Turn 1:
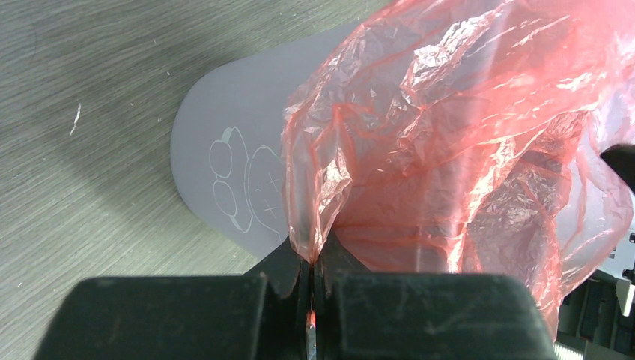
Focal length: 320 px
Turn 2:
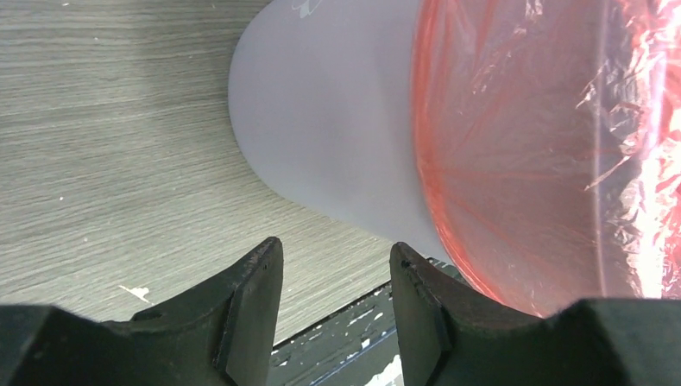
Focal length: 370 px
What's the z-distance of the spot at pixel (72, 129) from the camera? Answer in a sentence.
Judging by eye, the spot at pixel (72, 129) is 9.2 inches from the camera.

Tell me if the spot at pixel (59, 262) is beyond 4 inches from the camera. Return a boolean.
True

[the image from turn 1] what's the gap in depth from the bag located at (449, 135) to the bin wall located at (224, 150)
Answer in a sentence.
From the camera, the bin wall located at (224, 150) is more distant than the bag located at (449, 135) by 4.1 inches.

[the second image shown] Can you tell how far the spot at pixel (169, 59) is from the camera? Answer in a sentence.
The z-distance from the camera to the spot at pixel (169, 59) is 10.4 inches.

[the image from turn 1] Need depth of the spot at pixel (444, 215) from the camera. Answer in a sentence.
Seen from the camera, the spot at pixel (444, 215) lies at a depth of 5.1 inches.

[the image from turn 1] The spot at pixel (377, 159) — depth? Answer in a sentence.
The estimated depth of the spot at pixel (377, 159) from the camera is 5.2 inches.

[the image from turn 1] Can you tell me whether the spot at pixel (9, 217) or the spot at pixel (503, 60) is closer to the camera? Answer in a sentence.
Between the spot at pixel (9, 217) and the spot at pixel (503, 60), the one closer to the camera is the spot at pixel (503, 60).

